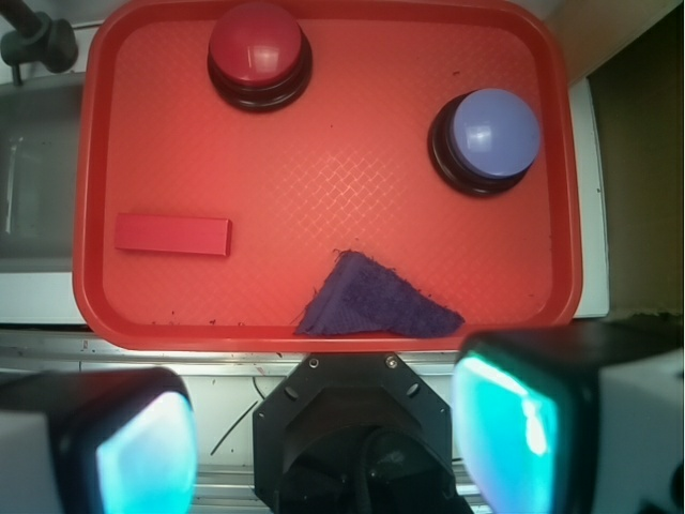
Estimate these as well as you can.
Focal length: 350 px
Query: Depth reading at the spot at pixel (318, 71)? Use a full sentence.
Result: The spot at pixel (318, 71) has a depth from the camera of 29.7 centimetres.
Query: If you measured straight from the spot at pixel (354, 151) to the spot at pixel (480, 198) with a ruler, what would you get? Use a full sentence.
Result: Taking depth into account, the spot at pixel (354, 151) and the spot at pixel (480, 198) are 11.3 centimetres apart.
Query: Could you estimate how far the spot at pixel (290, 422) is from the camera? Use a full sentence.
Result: By my estimate, the spot at pixel (290, 422) is 26.5 centimetres from the camera.
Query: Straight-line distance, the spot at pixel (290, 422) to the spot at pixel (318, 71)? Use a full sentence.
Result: The segment joining the spot at pixel (290, 422) and the spot at pixel (318, 71) has a length of 28.8 centimetres.
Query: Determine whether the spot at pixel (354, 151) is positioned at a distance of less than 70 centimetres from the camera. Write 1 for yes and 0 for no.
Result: 1
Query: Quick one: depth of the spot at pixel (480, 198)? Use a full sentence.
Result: The scene depth at the spot at pixel (480, 198) is 29.5 centimetres.
